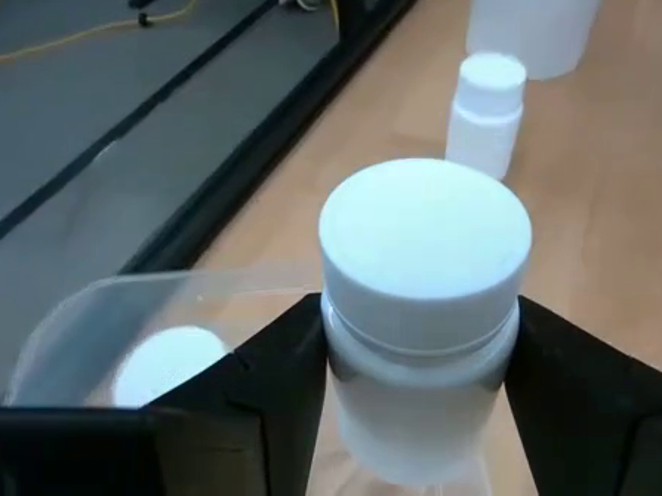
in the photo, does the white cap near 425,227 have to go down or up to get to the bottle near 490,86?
Up
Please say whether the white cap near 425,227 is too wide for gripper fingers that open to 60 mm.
No
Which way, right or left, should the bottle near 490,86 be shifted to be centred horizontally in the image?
Left
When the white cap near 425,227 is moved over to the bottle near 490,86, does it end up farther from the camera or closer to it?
Farther
